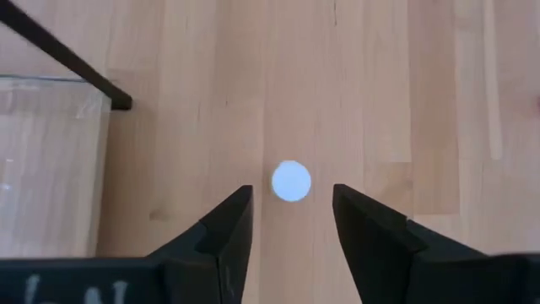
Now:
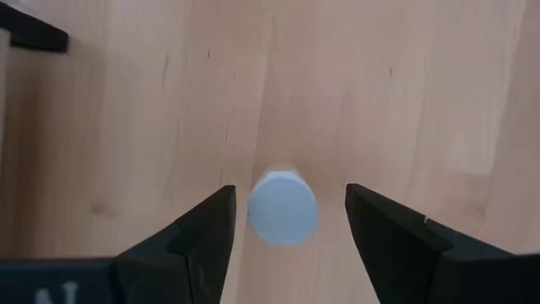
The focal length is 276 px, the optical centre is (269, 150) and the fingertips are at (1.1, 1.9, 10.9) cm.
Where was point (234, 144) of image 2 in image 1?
[248, 158]
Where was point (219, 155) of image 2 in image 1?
[239, 166]
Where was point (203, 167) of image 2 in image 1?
[229, 175]
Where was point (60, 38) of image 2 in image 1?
[128, 99]
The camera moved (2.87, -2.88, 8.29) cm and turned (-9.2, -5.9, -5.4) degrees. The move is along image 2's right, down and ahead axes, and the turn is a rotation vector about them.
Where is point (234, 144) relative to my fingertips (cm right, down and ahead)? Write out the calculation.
Same point in image 1: (248, 158)
Lens distortion: small
Corrected for the turn = (248, 158) rotated by (9.2, 5.9, 5.4) degrees = (278, 113)
Parallax in x = 278 - 234 = 44 px
Pixels from centre = 278 - 269 = 9 px
Depth = (focal length * move right - pixels from centre * move ahead) / parallax = (276 * 2.87 - 9 * 8.29) / 44 = (792.12 - 74.61) / 44 = 717.51 / 44 = 16.3 cm
Right of the camera = (x - centre x) * depth / focal length = (234 - 269) * 16.3 / 276 = -2.1 cm
Down from the camera = (y - centre y) * depth / focal length = (144 - 150) * 16.3 / 276 = -0.4 cm
From the fingertips = (right, down, depth) - fingertips = (-2.1, -0.4, 16.3) - (1.1, 1.9, 10.9) = (-3.2, -2.3, 5.4) cm
Would closing now pinch that exact spot? no
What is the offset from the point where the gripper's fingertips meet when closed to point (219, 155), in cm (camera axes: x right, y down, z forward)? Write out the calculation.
Same point in image 1: (239, 166)
Lens distortion: small
Corrected for the turn = (239, 166) rotated by (9.2, 5.9, 5.4) degrees = (268, 120)
Parallax in x = 268 - 219 = 49 px
Pixels from centre = 268 - 269 = -1 px
Depth = (focal length * move right - pixels from centre * move ahead) / parallax = (276 * 2.87 - (-1) * 8.29) / 49 = (792.12 - (-8.29)) / 49 = 800.41 / 49 = 16.3 cm
Right of the camera = (x - centre x) * depth / focal length = (219 - 269) * 16.3 / 276 = -3.0 cm
Down from the camera = (y - centre y) * depth / focal length = (155 - 150) * 16.3 / 276 = 0.3 cm
From the fingertips = (right, down, depth) - fingertips = (-3.0, 0.3, 16.3) - (1.1, 1.9, 10.9) = (-4.1, -1.6, 5.4) cm
Would closing now pinch that exact spot? no
